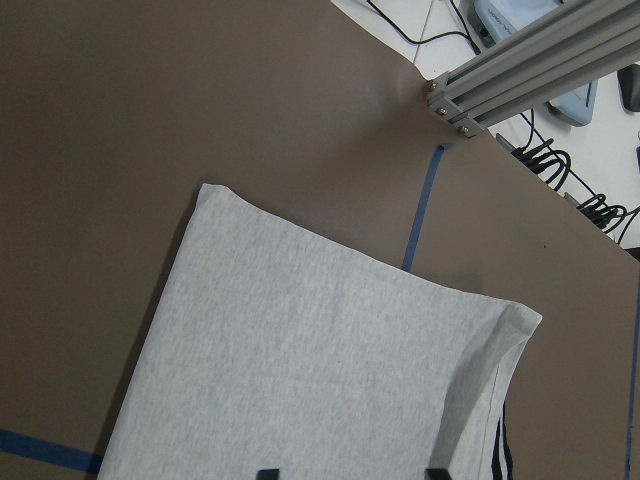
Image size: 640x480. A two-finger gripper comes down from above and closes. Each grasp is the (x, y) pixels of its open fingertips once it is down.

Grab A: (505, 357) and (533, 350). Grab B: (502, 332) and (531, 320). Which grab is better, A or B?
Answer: B

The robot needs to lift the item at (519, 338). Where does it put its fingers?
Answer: [[511, 338], [525, 303]]

